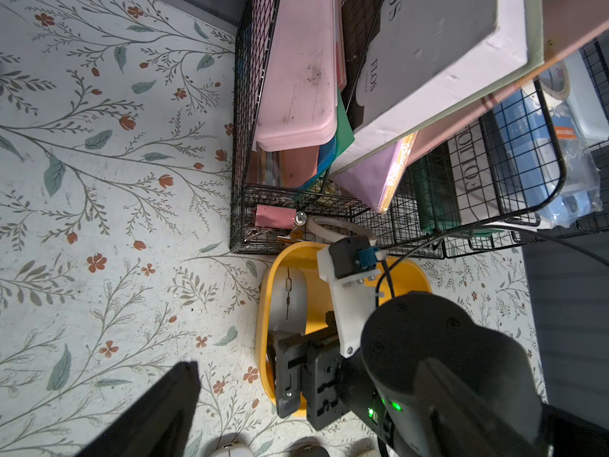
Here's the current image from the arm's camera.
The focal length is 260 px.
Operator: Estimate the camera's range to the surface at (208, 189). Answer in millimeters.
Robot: roughly 320 mm
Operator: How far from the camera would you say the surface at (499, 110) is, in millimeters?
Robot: roughly 223 mm
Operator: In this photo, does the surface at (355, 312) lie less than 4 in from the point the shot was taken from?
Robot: no
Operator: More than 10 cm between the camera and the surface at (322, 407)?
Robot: yes
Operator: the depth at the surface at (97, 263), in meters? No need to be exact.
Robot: roughly 0.26 m
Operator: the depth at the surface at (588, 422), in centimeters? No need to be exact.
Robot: roughly 13 cm
